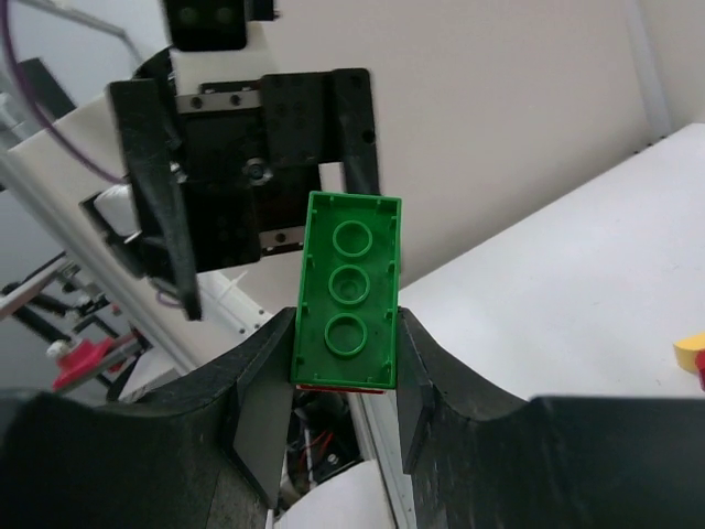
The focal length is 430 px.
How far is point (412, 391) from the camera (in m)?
0.082
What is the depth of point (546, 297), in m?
0.611
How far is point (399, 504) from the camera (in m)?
0.467
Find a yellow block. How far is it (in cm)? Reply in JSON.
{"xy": [686, 349], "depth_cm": 40.9}
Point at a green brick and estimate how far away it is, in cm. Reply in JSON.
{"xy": [346, 316], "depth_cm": 13.3}
